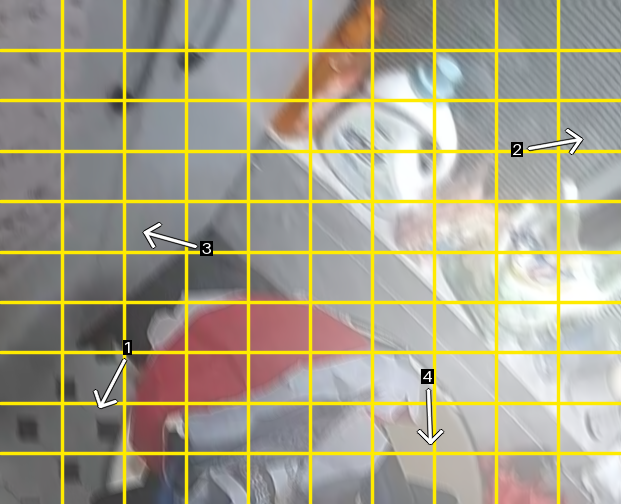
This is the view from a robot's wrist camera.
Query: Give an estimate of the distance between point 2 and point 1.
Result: 86.4 centimetres
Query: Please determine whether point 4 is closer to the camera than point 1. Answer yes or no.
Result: Yes
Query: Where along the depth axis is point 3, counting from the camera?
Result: 67.2 centimetres
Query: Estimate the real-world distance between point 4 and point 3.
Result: 44.0 centimetres
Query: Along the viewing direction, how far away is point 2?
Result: 71.1 centimetres
